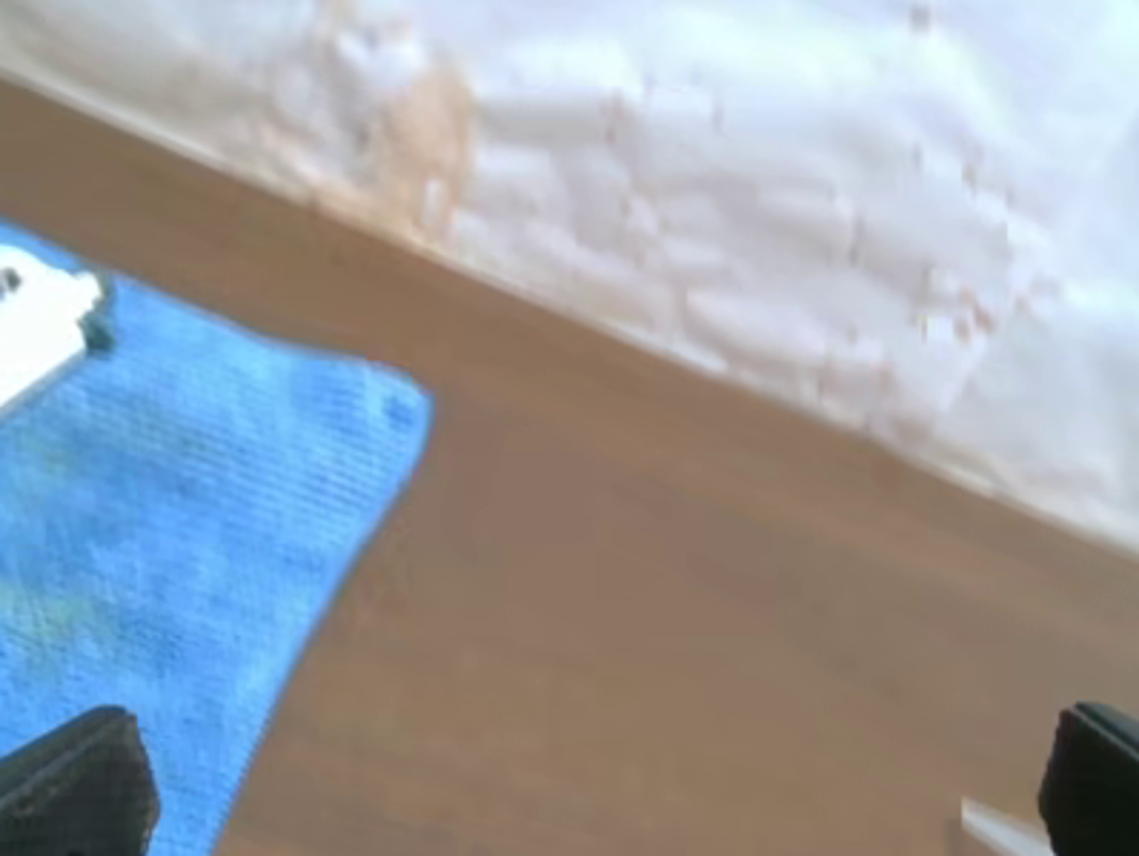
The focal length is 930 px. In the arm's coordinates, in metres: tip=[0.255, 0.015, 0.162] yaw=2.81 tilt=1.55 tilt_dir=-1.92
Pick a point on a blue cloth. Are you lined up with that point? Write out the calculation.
Blue cloth: at (110, 562)
Going straight down, the gripper lands: below the picture
Gap right in the picture ≈ -0.108 m
Gap up in the picture ≈ 0.169 m
Picture right, in the arm's axes = (cos(yaw), sin(yaw)) = (cos(2.81), sin(2.81)) = (-0.946, 0.326)
Picture up, in the arm's axes = (-sin(yaw), cos(yaw)) = (-0.326, -0.946)
Move = gap right × picture right + gap up × picture up = -0.108 × (-0.946, 0.326) + 0.169 × (-0.326, -0.946) = (0.047, -0.195) m
Goal = tip + move = (0.255, 0.015) + (0.047, -0.195) = (0.302, -0.180) m
Length of the move = √(0.047² + (-0.195)²) = 0.201 m
Lined up (within 0.02 m)? 0.201 ≥ 0.02, so no
